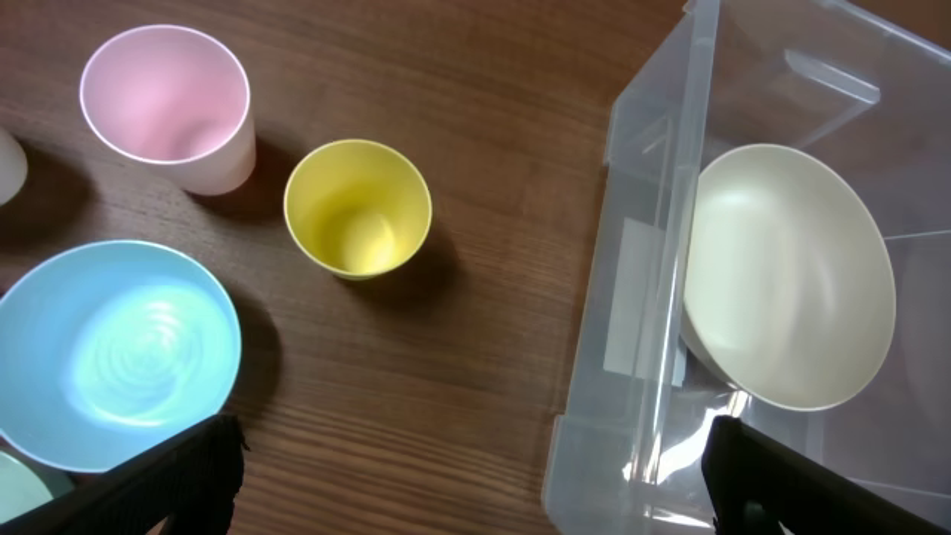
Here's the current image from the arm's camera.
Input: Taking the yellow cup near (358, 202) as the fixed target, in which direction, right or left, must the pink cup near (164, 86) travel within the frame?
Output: right
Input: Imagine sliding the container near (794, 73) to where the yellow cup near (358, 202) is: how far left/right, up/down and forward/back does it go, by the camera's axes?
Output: left by 28.2 centimetres / down by 7.9 centimetres / forward by 2.4 centimetres
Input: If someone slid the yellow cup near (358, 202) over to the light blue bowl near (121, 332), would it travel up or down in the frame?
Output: down
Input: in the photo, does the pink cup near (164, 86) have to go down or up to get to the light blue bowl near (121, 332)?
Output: down
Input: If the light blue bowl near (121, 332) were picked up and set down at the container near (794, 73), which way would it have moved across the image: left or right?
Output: right
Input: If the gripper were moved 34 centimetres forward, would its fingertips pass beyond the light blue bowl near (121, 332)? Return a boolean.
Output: true
